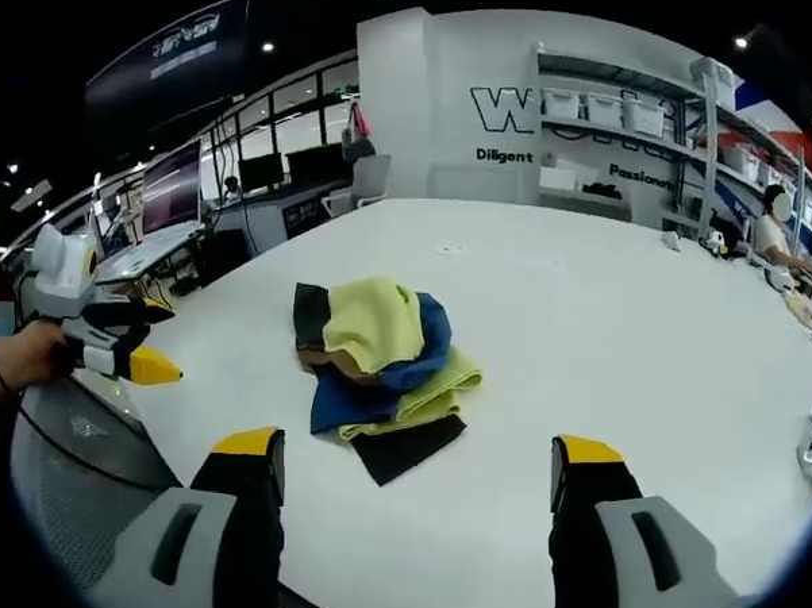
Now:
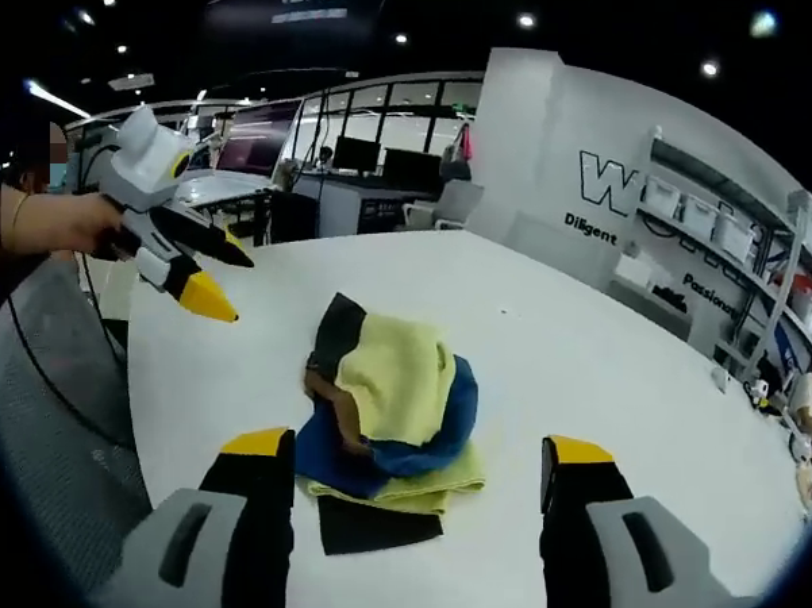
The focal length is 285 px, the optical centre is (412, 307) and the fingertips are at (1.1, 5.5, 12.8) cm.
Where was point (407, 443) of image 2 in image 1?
[402, 361]
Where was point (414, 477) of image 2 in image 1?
[419, 386]
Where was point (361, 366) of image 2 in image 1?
[341, 327]
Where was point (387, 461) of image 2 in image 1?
[393, 375]
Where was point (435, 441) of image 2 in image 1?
[424, 353]
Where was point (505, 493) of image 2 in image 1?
[503, 382]
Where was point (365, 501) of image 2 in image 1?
[391, 427]
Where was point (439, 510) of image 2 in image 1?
[454, 407]
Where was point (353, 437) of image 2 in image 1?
[358, 374]
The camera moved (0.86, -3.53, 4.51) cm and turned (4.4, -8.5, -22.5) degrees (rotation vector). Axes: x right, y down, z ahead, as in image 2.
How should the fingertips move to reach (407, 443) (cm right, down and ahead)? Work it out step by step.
Same point in image 1: (402, 361)
Lens distortion: too large to triangulate
Estimated depth: about 19.1 cm
Right of the camera: about -0.4 cm
Down from the camera: about 10.0 cm
From the fingertips = (right, down, depth) - fingertips = (-0.4, 10.0, 19.1) - (1.1, 5.5, 12.8) = (-1.5, 4.5, 6.3) cm
Would closing now pinch that exact spot? no
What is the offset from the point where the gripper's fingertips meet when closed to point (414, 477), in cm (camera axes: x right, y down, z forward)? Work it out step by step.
Same point in image 1: (419, 386)
Lens distortion: too large to triangulate
Estimated depth: about 18.2 cm
Right of the camera: about 0.1 cm
Down from the camera: about 12.5 cm
From the fingertips = (right, down, depth) - fingertips = (0.1, 12.5, 18.2) - (1.1, 5.5, 12.8) = (-1.0, 7.0, 5.4) cm
Would closing now pinch that exact spot? no
